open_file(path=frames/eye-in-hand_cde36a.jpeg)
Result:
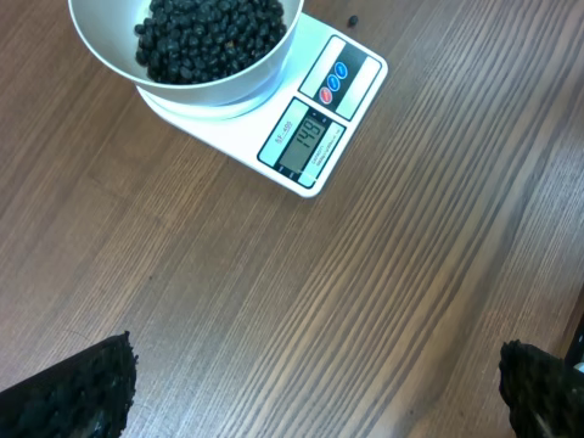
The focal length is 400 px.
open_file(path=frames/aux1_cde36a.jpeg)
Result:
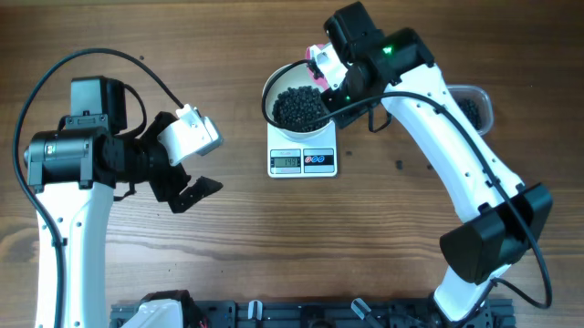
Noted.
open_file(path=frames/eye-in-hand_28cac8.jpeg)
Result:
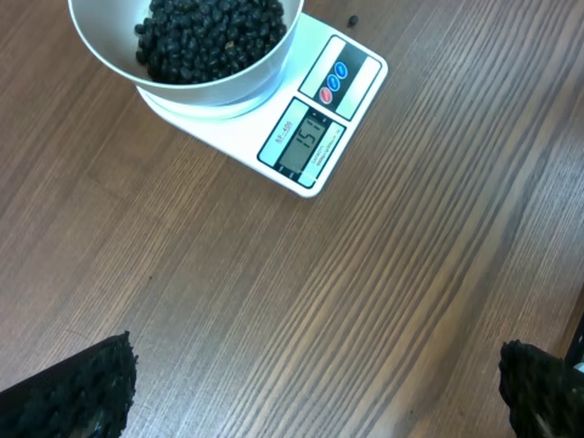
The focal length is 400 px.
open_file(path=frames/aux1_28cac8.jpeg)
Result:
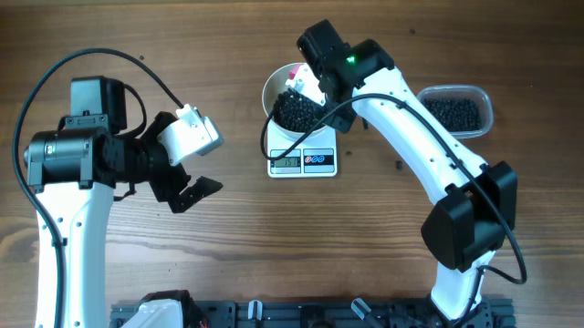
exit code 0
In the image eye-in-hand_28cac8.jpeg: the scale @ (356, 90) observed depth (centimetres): 35.7
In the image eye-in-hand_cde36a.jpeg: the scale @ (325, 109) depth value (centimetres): 35.4
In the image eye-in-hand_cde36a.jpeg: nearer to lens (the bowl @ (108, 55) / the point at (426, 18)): bowl @ (108, 55)
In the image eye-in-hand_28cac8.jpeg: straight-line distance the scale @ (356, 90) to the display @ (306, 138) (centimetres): 6.5
